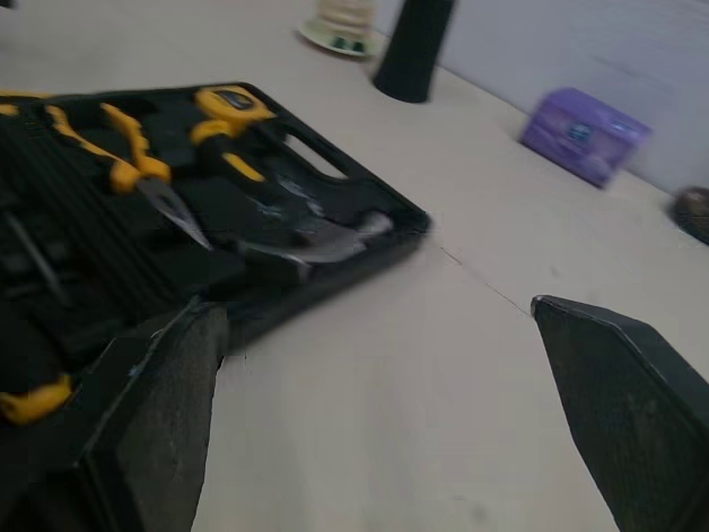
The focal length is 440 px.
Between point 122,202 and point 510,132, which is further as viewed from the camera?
point 510,132

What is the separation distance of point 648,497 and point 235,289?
0.656 feet

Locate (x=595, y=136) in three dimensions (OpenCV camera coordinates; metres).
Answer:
(0.265, -0.143, 0.485)

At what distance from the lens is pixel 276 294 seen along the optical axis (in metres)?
0.229

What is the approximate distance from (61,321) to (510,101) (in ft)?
2.040

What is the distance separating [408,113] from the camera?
512 mm

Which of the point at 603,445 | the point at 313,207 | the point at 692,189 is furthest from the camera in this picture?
the point at 692,189

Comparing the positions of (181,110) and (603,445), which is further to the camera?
(181,110)

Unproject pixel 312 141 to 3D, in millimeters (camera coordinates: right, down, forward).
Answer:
(-34, -97, 350)

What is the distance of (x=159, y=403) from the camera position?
0.210 ft

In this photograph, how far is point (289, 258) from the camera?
246mm

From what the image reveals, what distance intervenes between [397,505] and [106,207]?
20.8 centimetres

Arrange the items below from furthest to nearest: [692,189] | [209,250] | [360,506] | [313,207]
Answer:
[692,189] > [313,207] > [209,250] > [360,506]

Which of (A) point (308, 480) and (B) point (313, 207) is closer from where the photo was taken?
(A) point (308, 480)

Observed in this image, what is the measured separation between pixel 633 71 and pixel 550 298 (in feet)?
1.882

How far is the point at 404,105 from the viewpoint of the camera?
0.528 meters

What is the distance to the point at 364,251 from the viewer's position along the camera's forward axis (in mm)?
270

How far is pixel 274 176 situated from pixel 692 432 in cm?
27.4

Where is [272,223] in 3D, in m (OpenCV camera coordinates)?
(-0.050, -0.026, 0.267)

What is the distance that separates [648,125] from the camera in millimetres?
537

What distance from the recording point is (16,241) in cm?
21.7

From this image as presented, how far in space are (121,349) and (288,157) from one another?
271 millimetres

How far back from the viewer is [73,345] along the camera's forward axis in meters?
0.186
